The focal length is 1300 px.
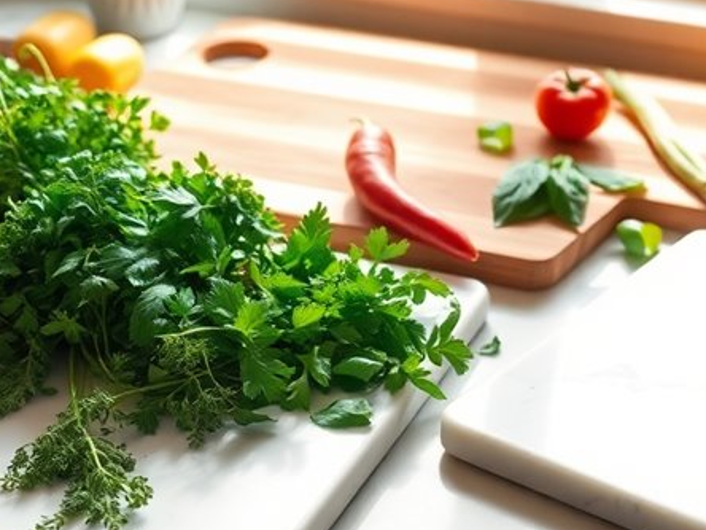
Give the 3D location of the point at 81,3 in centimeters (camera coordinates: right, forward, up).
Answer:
(-36, 174, 35)

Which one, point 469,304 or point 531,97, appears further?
point 531,97

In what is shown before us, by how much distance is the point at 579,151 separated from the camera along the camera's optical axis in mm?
1330

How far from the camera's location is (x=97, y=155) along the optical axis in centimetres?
111

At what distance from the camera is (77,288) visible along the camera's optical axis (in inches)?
38.6

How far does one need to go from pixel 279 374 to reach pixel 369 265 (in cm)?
22

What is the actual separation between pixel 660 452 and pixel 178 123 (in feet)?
2.22

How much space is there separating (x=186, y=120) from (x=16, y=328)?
0.43 meters

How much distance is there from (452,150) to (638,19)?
33 centimetres

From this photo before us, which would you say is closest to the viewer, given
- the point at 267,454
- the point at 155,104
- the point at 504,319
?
the point at 267,454

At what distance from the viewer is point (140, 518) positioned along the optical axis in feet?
2.89

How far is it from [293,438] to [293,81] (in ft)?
2.01

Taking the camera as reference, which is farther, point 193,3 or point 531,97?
point 193,3

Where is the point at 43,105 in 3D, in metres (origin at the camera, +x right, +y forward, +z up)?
(-0.27, 1.14, 0.14)

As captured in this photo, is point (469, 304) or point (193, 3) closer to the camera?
point (469, 304)

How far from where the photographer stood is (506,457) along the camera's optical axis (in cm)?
92

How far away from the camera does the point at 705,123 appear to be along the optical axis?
138 centimetres

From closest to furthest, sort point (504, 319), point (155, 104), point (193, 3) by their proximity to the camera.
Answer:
1. point (504, 319)
2. point (155, 104)
3. point (193, 3)

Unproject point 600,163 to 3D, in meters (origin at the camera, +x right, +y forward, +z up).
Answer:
(0.25, 1.31, 0.10)

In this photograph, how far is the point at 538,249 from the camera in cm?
115

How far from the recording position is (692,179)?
49.6 inches

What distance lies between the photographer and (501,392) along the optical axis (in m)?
0.97

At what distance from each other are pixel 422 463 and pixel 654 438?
0.56 ft
